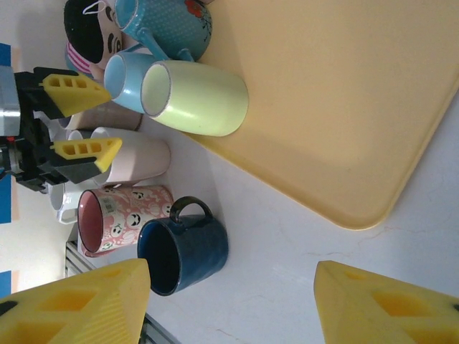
[request] Gripper's leading side when heading for the teal-handled mug located at 174,28, camera view: right or left?
A. right
B. left
[reply] B
[request] Is a small rightward camera yaw a good way to centre the light blue mug located at 126,68?
A. yes
B. no
[reply] B
